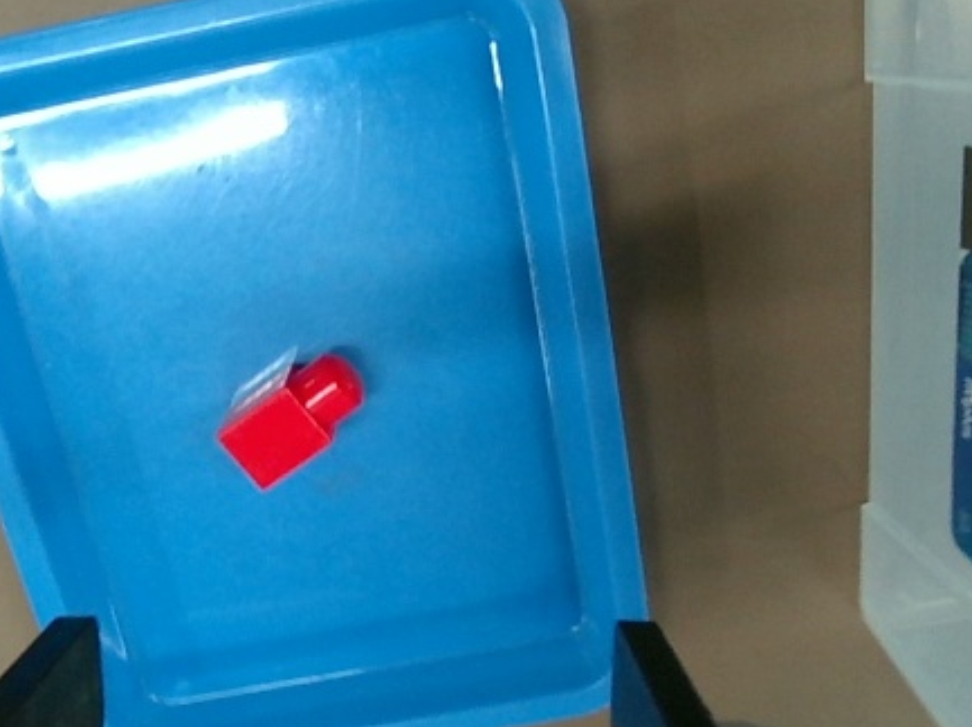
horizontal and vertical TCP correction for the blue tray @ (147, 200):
Left by 99 millimetres and up by 104 millimetres.
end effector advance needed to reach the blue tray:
203 millimetres.
